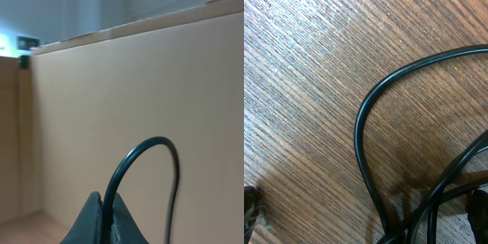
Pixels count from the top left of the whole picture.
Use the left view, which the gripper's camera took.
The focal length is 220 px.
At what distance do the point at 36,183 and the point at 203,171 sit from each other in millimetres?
826

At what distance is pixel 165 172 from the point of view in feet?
1.911

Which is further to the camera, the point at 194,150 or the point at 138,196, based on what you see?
the point at 138,196

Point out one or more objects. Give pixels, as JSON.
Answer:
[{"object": "cable", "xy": [126, 166]}]

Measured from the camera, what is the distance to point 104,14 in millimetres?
2574

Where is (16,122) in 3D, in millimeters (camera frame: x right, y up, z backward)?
(-485, -5, -968)

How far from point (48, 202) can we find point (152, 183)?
0.626m

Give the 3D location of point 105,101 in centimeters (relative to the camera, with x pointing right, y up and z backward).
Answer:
(-5.5, 6.7, -71.4)

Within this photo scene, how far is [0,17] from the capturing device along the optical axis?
6.496 feet

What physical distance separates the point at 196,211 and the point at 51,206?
0.723m

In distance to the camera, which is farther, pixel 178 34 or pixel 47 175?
pixel 47 175

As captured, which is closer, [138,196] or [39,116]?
[138,196]

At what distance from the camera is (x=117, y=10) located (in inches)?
97.18

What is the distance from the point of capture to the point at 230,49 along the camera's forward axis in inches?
18.29

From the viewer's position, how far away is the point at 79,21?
8.588ft

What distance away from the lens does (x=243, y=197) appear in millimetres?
463

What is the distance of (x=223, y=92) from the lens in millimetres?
477

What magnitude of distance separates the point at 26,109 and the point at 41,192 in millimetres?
413
